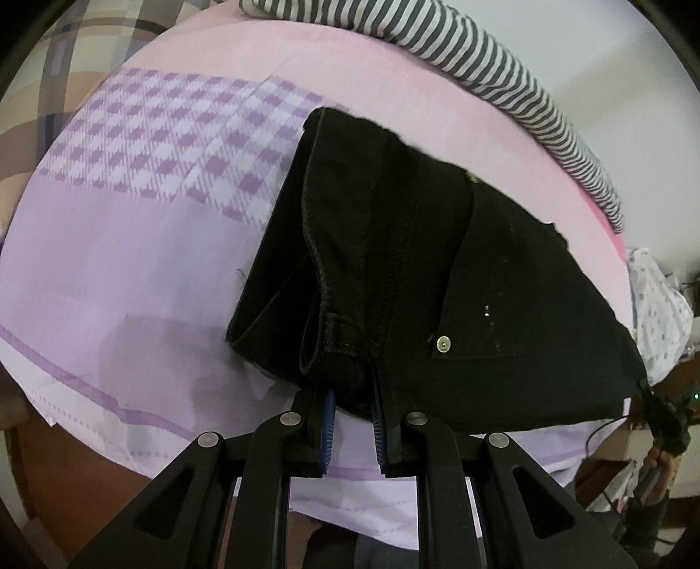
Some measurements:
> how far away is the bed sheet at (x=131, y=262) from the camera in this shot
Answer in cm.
12.5
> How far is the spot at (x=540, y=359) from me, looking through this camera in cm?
18.3
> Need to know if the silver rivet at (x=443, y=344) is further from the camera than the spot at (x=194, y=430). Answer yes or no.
Yes
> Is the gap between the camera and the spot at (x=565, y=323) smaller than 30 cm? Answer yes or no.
Yes
